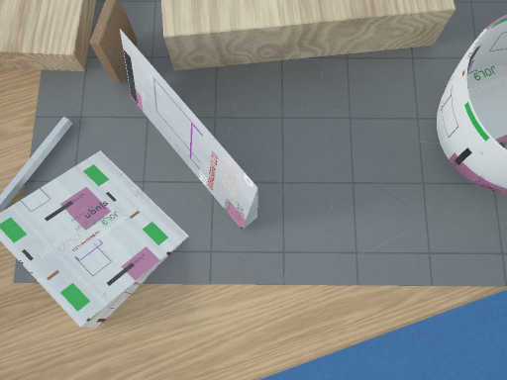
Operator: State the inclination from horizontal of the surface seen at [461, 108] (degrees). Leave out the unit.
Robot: 89
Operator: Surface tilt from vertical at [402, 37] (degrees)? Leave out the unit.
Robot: 0
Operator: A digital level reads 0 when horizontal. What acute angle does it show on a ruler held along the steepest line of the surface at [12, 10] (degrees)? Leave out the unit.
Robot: 0
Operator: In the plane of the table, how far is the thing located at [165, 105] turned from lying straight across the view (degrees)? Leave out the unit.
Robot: 50
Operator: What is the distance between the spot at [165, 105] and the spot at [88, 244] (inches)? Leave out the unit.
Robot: 4
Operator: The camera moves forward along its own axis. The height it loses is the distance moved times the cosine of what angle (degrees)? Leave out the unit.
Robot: 15
